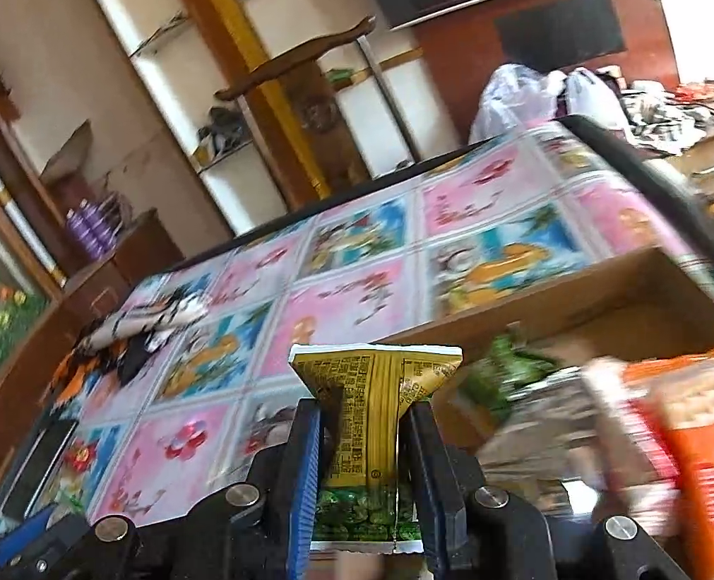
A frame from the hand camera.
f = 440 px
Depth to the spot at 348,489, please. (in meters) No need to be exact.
~0.10 m.
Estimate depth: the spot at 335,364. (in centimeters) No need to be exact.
~12 cm.
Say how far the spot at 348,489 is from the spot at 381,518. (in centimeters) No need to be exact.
~1 cm.
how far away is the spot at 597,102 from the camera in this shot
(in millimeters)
~1071 mm.
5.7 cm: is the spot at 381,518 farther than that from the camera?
Yes.
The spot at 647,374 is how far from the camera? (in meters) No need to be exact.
~0.15 m.
